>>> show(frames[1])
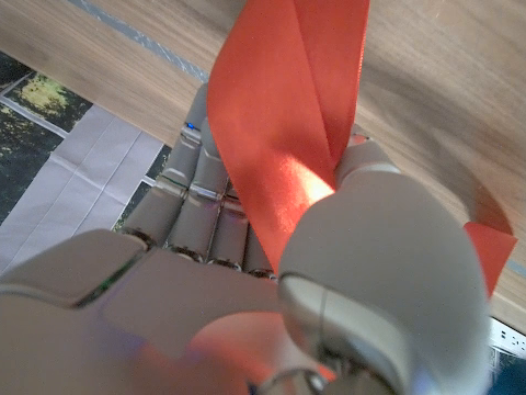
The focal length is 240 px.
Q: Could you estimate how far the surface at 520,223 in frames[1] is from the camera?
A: Around 0.269m
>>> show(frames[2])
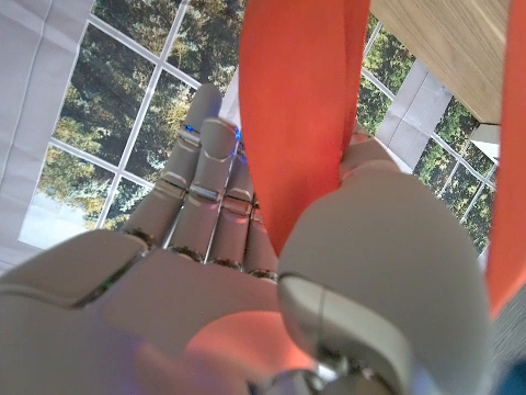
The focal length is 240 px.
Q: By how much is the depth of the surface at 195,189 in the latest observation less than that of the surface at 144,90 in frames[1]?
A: 0.258m
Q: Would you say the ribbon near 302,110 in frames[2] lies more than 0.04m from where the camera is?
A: Yes
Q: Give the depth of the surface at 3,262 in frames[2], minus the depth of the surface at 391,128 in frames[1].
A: 0.229m
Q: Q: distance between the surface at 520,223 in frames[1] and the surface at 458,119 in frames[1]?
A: Around 0.165m
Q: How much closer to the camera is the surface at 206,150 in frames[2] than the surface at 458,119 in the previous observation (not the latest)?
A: 0.086m
